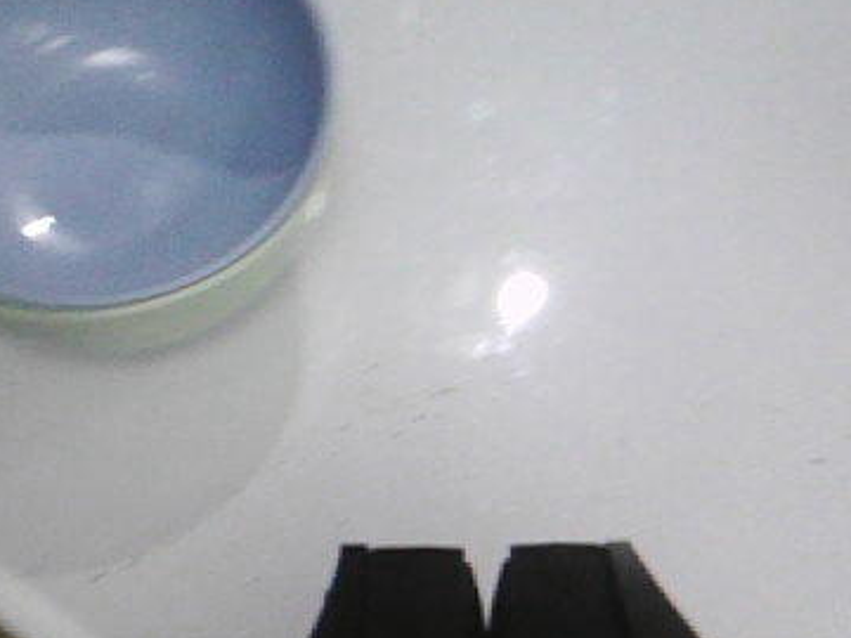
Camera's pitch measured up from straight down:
32 deg
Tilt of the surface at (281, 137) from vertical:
35 deg
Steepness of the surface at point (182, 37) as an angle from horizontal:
70 deg
